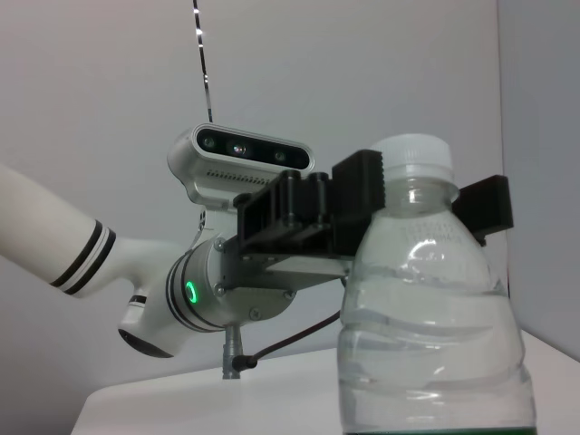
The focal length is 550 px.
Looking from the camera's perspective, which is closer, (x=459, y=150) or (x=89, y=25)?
(x=89, y=25)

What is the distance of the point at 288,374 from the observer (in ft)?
2.344

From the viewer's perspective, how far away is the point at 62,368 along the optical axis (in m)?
0.720

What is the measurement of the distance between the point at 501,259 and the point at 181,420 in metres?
0.498

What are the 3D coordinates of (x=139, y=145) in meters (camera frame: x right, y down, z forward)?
(-0.199, -0.093, 0.697)

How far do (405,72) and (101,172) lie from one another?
16.47 inches

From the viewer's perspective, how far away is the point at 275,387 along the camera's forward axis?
682mm

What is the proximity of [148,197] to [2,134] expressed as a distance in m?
0.182

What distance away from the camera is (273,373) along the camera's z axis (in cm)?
72.2

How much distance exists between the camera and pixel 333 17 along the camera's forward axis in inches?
28.01

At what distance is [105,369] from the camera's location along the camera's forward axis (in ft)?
2.406

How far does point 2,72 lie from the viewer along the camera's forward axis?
653 millimetres

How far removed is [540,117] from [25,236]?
1.947 feet

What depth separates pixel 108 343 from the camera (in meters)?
0.728

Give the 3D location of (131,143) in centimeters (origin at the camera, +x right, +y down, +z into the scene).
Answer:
(-20.7, -9.5, 69.5)

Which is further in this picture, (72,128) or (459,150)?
(459,150)

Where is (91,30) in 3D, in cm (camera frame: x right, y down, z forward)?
(-24.5, -22.6, 66.4)

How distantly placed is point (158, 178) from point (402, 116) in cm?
33.8

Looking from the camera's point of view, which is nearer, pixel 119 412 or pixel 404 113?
pixel 119 412

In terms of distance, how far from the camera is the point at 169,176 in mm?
712

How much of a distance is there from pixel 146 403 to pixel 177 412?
54 mm
